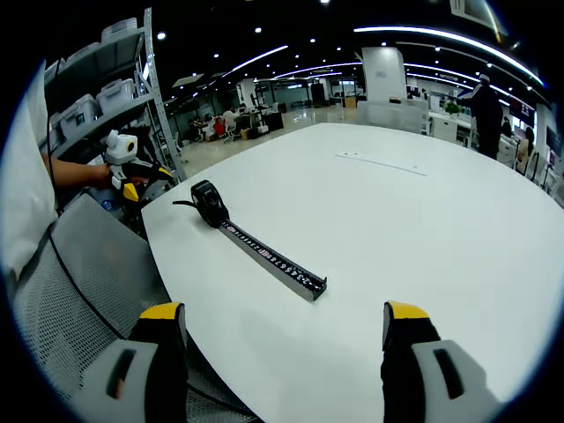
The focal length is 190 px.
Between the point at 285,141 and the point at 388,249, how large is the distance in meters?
0.722

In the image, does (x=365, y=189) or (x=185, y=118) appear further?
(x=185, y=118)

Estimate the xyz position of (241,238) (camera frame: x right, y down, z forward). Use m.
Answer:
(-0.071, 0.034, 0.301)

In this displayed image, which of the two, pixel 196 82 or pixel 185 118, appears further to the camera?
pixel 185 118

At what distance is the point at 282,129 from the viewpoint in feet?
15.006

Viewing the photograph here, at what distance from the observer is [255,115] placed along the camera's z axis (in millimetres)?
4634

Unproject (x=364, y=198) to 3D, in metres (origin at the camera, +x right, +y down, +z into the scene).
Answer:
(0.158, -0.038, 0.346)

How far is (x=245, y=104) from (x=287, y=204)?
635.6cm

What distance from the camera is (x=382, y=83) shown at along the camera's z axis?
4133mm

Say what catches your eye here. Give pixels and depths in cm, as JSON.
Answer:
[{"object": "blade", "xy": [272, 259], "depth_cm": 25.1}, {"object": "case", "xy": [211, 203], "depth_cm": 33.5}]

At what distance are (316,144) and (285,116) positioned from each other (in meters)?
5.629

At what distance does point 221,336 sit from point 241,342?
26 mm

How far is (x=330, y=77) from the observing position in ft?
17.148

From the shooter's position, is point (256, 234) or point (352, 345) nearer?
point (352, 345)

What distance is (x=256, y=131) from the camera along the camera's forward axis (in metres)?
4.623

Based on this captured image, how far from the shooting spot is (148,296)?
226 mm

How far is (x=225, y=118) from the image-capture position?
15.294ft

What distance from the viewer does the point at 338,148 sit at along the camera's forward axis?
619 millimetres
